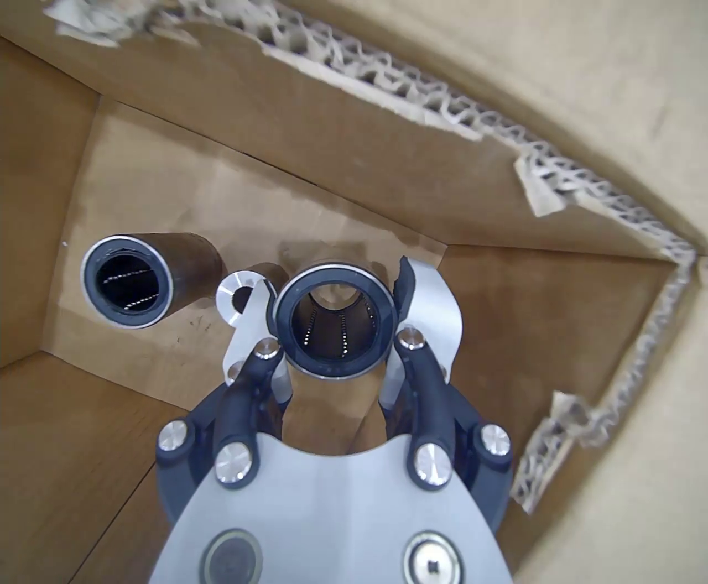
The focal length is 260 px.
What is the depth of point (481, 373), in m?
0.124
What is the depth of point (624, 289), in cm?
7.6
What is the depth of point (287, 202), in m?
0.196
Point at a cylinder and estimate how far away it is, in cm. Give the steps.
Pixel: (136, 279)
Edge pixels: (150, 233), (153, 324)
Apparent size = √((153 − 150)² + (324 − 233)²) = 91 px
Physical size ≈ 4.9 cm
Distance = focal length × physical size / apparent size = 260 × 4.9 / 91 = 14.0 cm
